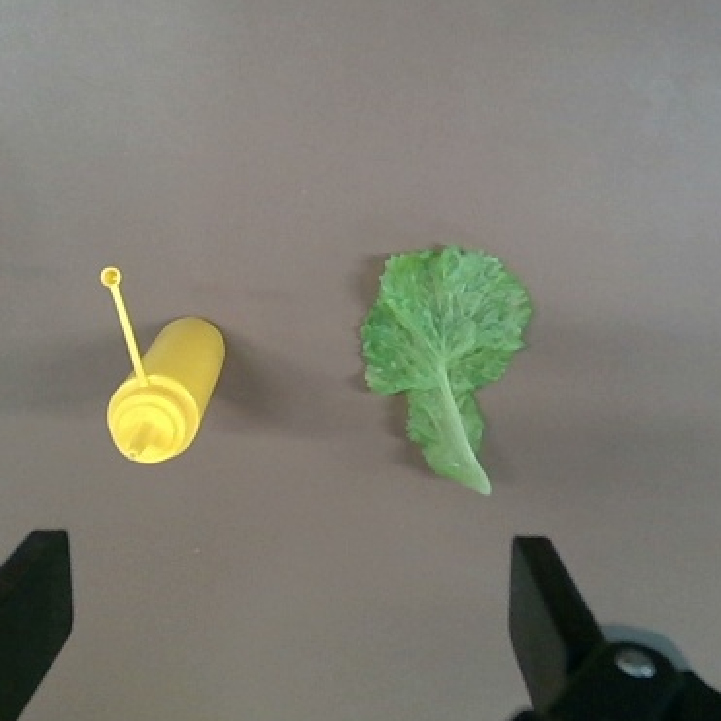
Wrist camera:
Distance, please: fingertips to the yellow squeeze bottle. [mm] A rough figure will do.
Approximately 231 mm
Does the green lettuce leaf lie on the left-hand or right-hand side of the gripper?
Right
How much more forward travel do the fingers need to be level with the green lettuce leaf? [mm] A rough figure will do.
Approximately 352 mm
